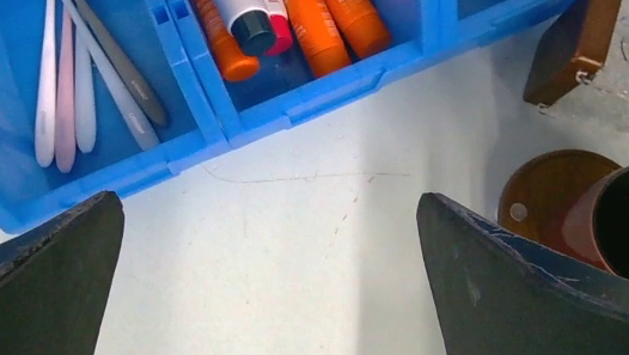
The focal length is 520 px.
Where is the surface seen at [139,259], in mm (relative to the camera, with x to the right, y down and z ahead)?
(-128, 60, 370)

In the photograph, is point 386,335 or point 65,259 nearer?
point 65,259

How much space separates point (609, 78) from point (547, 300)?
15.07 inches

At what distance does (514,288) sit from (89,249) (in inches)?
3.67

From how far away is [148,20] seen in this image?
1.294 ft

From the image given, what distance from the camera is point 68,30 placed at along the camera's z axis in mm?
383

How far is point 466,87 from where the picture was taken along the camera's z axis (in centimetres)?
40.2

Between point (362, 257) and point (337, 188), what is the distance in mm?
53

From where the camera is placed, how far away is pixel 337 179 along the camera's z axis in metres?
0.39

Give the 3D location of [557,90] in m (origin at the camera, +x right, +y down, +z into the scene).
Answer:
(0.167, -0.061, 0.363)

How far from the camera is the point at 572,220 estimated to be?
0.978 feet

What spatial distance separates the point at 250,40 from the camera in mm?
339

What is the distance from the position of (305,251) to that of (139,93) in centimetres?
16.9

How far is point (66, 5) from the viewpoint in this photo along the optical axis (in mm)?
380

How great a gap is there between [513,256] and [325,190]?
0.29 meters

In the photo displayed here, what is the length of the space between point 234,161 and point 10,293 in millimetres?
302

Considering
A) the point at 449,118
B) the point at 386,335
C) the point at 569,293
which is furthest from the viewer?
the point at 449,118

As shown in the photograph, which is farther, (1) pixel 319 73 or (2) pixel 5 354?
(1) pixel 319 73

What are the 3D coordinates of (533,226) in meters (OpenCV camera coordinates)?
(0.145, 0.032, 0.356)

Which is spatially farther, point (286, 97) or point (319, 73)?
point (319, 73)

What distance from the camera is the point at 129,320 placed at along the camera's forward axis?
0.36 metres

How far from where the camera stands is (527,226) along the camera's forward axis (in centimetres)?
35.5

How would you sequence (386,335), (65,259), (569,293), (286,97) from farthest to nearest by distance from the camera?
(386,335)
(286,97)
(65,259)
(569,293)
